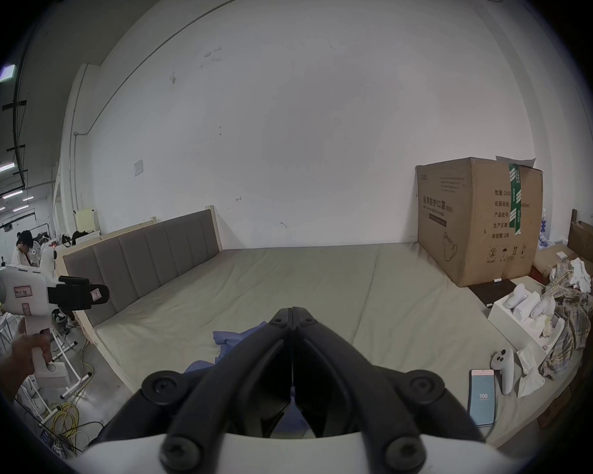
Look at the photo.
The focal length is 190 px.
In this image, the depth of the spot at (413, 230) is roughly 108 centimeters.
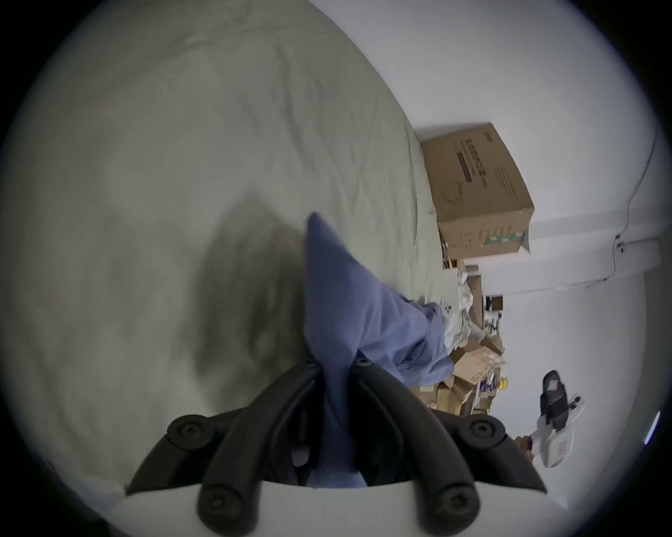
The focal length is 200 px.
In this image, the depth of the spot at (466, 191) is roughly 77 centimeters.
